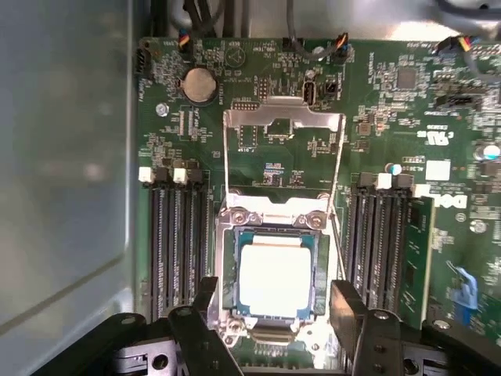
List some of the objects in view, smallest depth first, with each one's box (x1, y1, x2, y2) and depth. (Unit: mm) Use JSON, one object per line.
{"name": "metal screw", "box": [433, 320, 450, 330], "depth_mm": 95}
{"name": "metal screw", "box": [374, 310, 389, 320], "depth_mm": 104}
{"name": "green motherboard", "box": [137, 38, 501, 342], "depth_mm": 182}
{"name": "black memory slot", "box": [367, 193, 391, 309], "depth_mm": 183}
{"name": "black memory slot", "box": [384, 193, 404, 311], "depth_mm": 183}
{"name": "black memory slot", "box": [360, 195, 376, 306], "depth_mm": 184}
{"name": "metal screw", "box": [311, 216, 322, 228], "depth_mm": 185}
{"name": "black memory slot", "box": [387, 193, 407, 312], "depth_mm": 186}
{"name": "metal screw", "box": [233, 212, 245, 224], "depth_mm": 188}
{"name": "black memory slot", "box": [351, 190, 368, 297], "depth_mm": 188}
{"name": "black memory slot", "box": [343, 187, 358, 281], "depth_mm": 189}
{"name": "metal screw", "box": [156, 103, 169, 117], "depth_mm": 190}
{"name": "black memory slot", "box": [150, 188, 168, 321], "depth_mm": 192}
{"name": "black memory slot", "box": [180, 189, 193, 304], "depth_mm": 193}
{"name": "black memory slot", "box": [165, 188, 177, 306], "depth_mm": 194}

